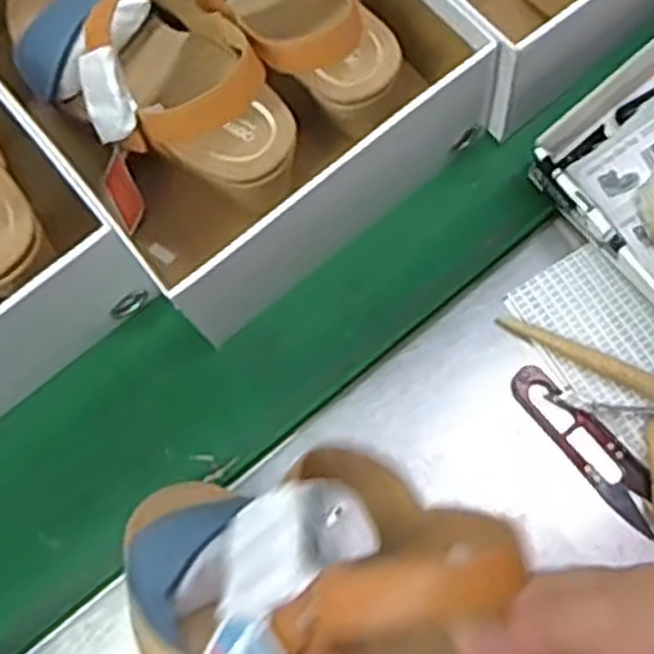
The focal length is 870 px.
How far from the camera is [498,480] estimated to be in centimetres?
51.5

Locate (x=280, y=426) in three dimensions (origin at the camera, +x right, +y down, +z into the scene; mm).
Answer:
(-28, 61, 546)

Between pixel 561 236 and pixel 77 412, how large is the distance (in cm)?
32.7

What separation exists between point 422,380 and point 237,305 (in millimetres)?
129

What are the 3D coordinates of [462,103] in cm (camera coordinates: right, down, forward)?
(9.0, -15.0, 56.8)

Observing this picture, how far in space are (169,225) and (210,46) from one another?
0.123m

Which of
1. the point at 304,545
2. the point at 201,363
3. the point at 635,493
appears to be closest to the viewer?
the point at 304,545

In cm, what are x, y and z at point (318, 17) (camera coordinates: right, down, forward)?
(-0.5, -19.5, 54.0)

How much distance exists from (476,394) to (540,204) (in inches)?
5.40

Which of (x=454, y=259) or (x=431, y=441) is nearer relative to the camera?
(x=431, y=441)

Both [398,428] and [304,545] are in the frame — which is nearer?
[304,545]

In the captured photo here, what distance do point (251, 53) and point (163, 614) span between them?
290 mm

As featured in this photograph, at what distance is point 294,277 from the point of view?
1.903 feet

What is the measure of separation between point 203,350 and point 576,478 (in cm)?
24.1

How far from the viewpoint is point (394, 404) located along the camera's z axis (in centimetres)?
52.8

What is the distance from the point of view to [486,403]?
52.3 cm

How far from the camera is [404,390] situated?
53.1cm

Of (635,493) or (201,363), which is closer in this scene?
(635,493)

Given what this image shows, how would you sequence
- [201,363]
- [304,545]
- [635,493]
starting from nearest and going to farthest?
1. [304,545]
2. [635,493]
3. [201,363]

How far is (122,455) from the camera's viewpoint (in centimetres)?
55.5

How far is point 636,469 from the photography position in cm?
50.1

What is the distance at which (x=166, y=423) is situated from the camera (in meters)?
0.553

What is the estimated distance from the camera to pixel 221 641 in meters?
0.363
